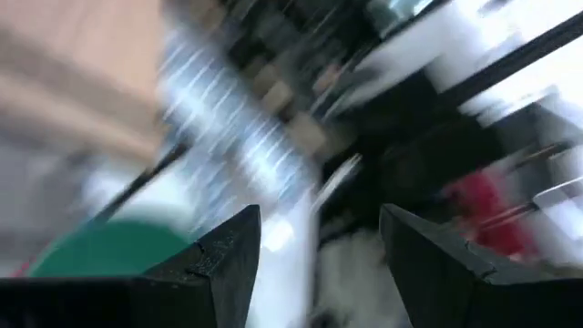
(1) Please identify which of the surface at (370, 131) and the surface at (5, 189) is nearest the camera.
Solution: The surface at (5, 189)
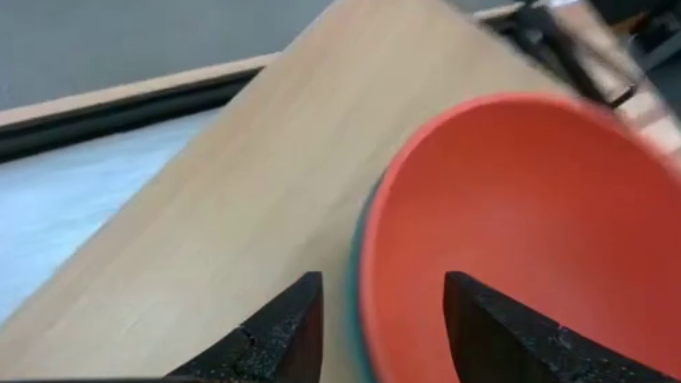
(2) Please identify which of the surface at (497, 334) and the surface at (572, 248) is nearest the camera.
Solution: The surface at (497, 334)
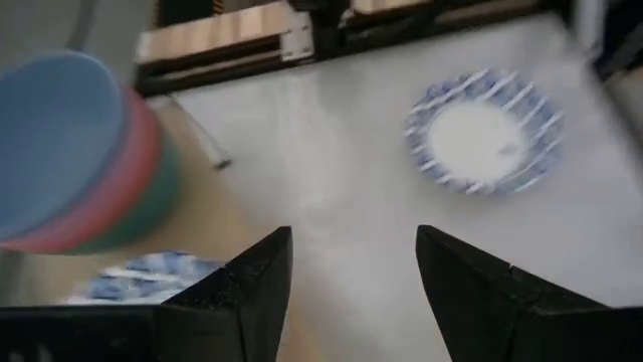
(3) Please identify which of the surface at (601, 211) and the surface at (360, 117) is nearest the camera.
Solution: The surface at (601, 211)
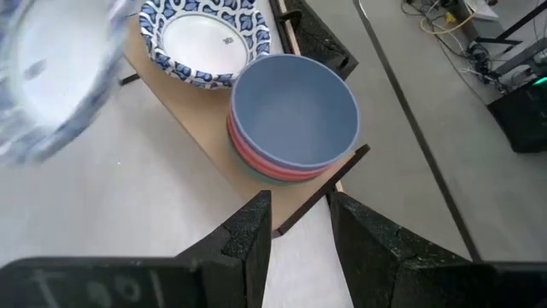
(4) Please identify which of the surface at (527, 15) and the surface at (321, 44) is nearest the camera.
Solution: The surface at (321, 44)
